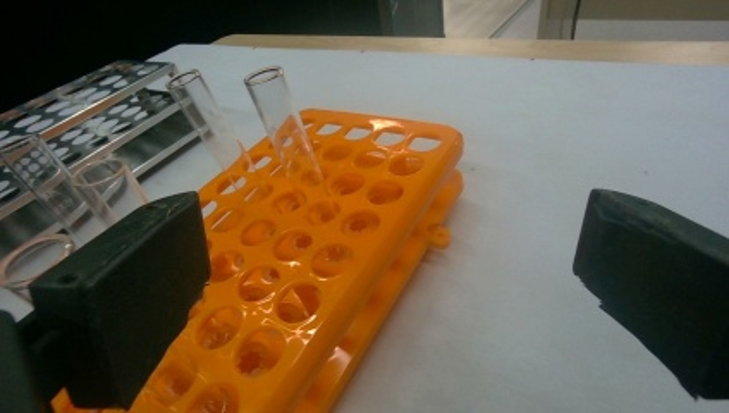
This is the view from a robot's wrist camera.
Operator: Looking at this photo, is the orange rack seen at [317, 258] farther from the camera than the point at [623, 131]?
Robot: Nope.
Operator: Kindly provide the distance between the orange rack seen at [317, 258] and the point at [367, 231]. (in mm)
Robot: I'd say 25 mm.
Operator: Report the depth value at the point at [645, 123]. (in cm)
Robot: The camera is 25.6 cm from the point at [645, 123].
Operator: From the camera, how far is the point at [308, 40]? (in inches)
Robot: Around 23.9 in.
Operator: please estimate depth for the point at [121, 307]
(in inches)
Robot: Close to 2.3 in.
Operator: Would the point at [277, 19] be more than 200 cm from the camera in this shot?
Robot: Nope.
